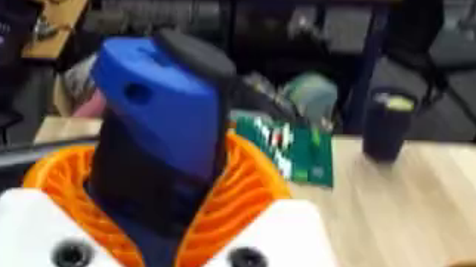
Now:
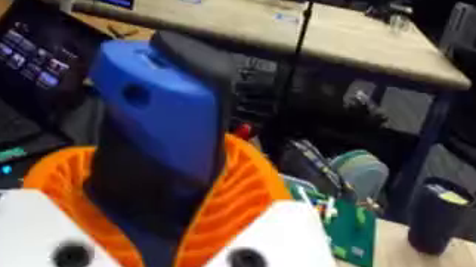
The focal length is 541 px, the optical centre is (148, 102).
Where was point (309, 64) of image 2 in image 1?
out of view
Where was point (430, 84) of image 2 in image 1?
[367, 0]
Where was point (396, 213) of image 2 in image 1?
[349, 126]
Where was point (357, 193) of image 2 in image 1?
[310, 117]
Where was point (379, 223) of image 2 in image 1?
[335, 143]
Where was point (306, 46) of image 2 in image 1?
out of view
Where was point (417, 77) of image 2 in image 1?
out of view
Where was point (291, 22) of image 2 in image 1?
out of view
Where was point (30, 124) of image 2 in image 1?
out of view
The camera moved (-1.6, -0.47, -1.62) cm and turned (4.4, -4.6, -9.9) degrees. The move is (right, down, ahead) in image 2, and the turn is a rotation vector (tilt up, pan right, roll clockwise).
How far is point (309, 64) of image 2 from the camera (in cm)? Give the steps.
Match in image 1: out of view, so can't triangulate
Estimated depth ~ 217.1 cm
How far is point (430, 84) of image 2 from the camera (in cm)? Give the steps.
Match in image 1: (367, 0)
Lens distortion: small
With the camera's turn undone = (367, 0) rotated by (-4.4, 4.6, 9.9) degrees = (428, 83)
Parallax in x = 428 - 430 = -2 px, too small to triangulate
Estimated depth ~ 208.7 cm
